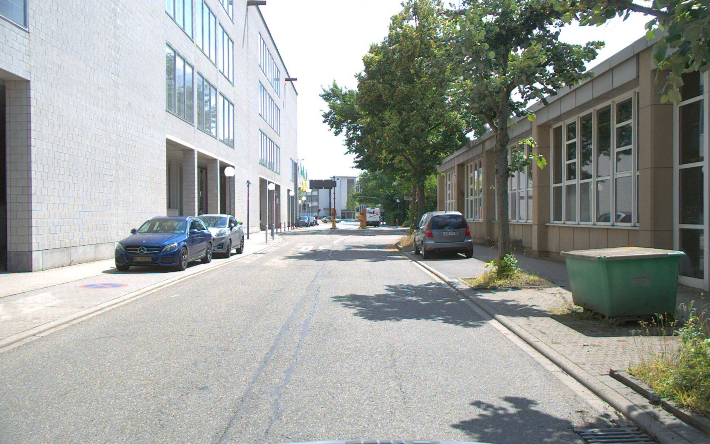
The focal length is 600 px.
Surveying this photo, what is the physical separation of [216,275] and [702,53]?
13.1 metres

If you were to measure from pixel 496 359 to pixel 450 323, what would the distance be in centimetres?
199

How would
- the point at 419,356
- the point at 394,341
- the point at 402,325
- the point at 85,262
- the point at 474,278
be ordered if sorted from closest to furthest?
the point at 419,356, the point at 394,341, the point at 402,325, the point at 474,278, the point at 85,262

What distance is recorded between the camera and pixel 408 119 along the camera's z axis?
83.6 feet

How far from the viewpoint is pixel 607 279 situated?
8.11m

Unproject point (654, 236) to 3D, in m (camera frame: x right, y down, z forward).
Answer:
(6.08, 0.36, 12.37)

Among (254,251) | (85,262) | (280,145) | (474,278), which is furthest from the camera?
(280,145)

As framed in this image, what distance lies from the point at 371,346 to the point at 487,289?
18.2 ft

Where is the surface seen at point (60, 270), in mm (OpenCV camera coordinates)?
(-8384, 1395, 16696)

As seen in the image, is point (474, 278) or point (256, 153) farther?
point (256, 153)

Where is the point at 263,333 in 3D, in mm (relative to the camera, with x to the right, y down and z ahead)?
(-1260, 1421, 7747)

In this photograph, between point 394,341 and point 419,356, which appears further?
point 394,341

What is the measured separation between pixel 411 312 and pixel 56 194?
11991mm

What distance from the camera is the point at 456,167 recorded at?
116ft

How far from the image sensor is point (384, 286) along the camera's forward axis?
1294 cm

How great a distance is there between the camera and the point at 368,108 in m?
26.9

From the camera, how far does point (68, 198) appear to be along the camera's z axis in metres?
17.5

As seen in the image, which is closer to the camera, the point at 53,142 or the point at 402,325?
the point at 402,325

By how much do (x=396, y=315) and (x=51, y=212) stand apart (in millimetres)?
11612

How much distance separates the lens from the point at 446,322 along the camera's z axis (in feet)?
28.4

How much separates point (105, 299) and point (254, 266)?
7.55 metres

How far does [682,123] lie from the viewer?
40.4 feet

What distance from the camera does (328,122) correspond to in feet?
195
